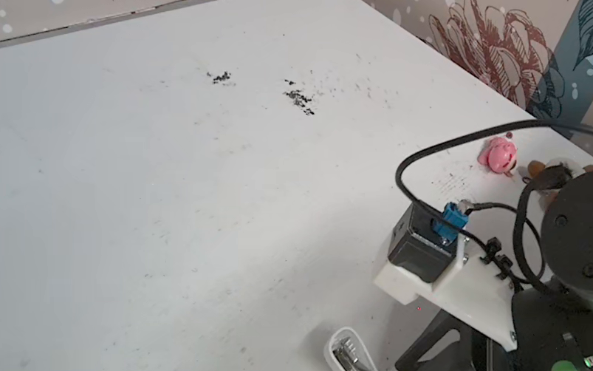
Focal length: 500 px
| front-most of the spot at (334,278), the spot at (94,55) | The spot at (334,278). |
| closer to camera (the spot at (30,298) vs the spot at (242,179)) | The spot at (30,298). |
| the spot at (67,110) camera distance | 555 millimeters. |
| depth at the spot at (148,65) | 626 millimeters. |
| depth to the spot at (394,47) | 755 millimeters. |
